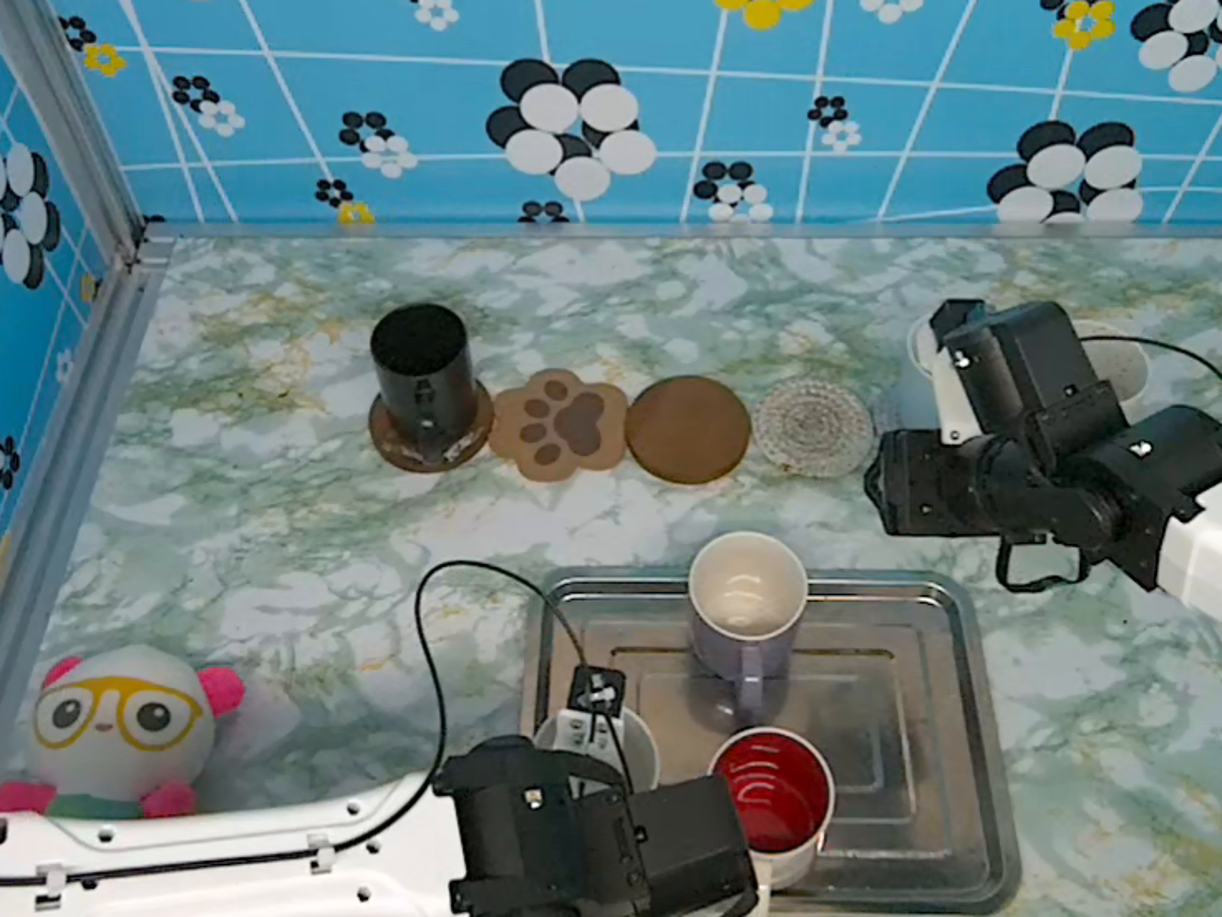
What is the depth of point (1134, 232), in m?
1.249
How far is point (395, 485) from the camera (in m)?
1.045
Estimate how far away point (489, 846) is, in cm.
50.9
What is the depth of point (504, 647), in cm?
94.1
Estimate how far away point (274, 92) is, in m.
1.144
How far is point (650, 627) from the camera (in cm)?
97.0
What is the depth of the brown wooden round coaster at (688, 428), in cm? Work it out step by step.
Opposite edges: (627, 428), (750, 428)
Physical size ≈ 10.9 cm
Apparent size = 750 − 627 = 123 px
Focal length ≈ 1220 px
Depth = focal length × physical size ÷ apparent size = 1220 × 10.9 ÷ 123 = 108.1 cm
